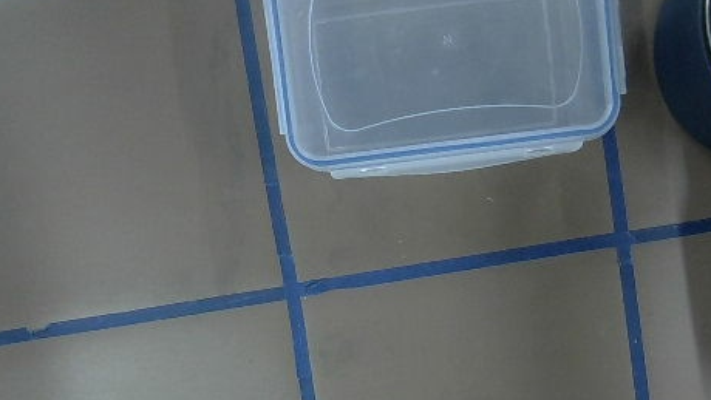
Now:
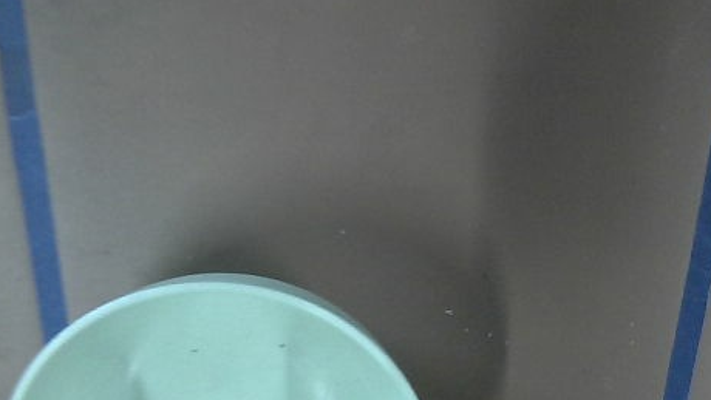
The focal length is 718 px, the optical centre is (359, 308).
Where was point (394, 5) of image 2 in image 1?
[472, 333]
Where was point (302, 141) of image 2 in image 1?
[438, 398]
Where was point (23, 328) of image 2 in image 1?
out of view
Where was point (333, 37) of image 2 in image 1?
[446, 351]
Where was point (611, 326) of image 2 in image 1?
out of view
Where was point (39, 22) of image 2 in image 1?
[317, 365]
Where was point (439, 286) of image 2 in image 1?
out of view
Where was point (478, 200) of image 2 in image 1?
out of view
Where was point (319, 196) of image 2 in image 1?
out of view
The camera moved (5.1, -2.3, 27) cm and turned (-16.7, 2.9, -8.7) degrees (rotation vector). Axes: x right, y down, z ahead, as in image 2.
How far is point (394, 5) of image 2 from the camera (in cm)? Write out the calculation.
Match in image 1: (472, 333)
Lens distortion: small
Corrected for the turn = (472, 333) rotated by (16.7, -2.9, 8.7) degrees = (449, 136)
Parallax in y = 136 - 5 = 131 px
Pixels from centre = 136 - 308 = -172 px
Depth = (focal length * move down - pixels from centre * move ahead) / parallax = (718 * (-2.3) - (-172) * 27) / 131 = (-1651.4 - (-4644)) / 131 = 2992.6 / 131 = 22.8 cm
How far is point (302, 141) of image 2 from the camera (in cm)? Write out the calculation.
Match in image 1: (438, 398)
Lens distortion: small
Corrected for the turn = (438, 398) rotated by (16.7, -2.9, 8.7) degrees = (403, 196)
Parallax in x = 403 - 302 = 101 px
Pixels from centre = 403 - 359 = 44 px
Depth = (focal length * move right - pixels from centre * move ahead) / parallax = (718 * 5.1 - 44 * 27) / 101 = (3661.8 - 1188) / 101 = 2473.8 / 101 = 24.5 cm
